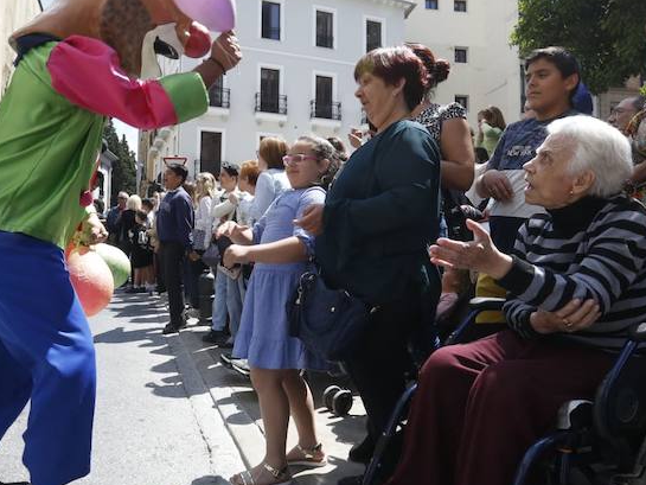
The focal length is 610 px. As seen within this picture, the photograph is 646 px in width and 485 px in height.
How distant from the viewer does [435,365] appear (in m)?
1.93

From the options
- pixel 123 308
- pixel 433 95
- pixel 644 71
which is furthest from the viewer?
pixel 644 71

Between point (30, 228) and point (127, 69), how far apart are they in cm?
69

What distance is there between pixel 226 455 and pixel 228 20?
6.91 ft

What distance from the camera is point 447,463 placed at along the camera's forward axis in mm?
1880

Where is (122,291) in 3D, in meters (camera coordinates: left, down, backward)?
(4.16, 1.01, -12.50)

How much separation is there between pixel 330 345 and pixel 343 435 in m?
1.33

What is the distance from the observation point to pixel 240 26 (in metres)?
29.9

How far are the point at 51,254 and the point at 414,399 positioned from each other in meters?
1.34

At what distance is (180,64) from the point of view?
283cm

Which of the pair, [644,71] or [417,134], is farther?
[644,71]

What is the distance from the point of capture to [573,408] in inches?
62.7

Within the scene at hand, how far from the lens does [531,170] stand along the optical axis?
2.00 metres

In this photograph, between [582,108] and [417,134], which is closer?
[417,134]

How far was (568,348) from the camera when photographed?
189cm

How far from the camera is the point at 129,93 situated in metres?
1.97

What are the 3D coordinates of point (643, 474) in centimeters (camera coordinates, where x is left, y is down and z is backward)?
(-77, 56, -151)

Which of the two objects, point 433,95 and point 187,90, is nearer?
point 187,90

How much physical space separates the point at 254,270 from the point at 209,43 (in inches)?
46.1

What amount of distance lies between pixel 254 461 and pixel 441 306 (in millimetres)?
1186

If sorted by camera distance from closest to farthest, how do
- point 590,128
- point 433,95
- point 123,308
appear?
1. point 590,128
2. point 433,95
3. point 123,308

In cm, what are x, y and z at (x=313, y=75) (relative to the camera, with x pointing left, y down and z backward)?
(50, -838, -3079)

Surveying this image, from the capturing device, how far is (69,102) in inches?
83.5
